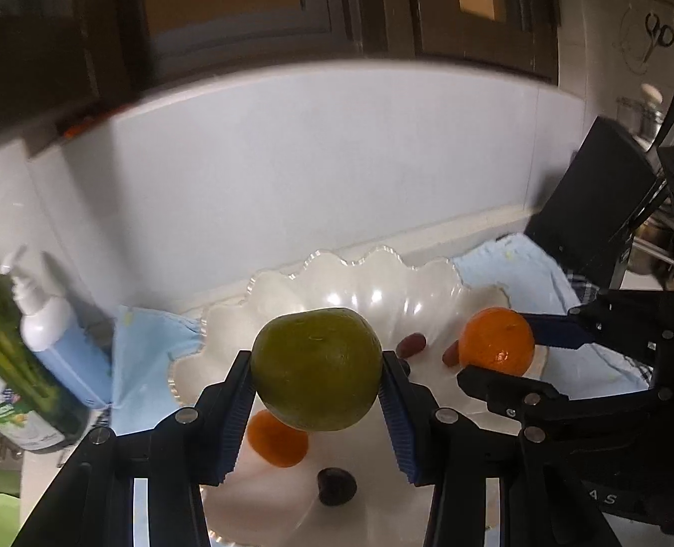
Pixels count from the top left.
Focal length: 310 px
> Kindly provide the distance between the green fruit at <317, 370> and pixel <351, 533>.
15 centimetres
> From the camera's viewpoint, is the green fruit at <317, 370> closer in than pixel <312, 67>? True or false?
true
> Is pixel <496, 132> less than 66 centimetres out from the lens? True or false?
true
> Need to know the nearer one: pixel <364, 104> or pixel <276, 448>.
pixel <276, 448>
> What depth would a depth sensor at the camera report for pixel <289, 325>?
10 centimetres
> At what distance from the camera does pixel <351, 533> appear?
15 centimetres
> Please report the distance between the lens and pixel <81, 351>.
20 centimetres
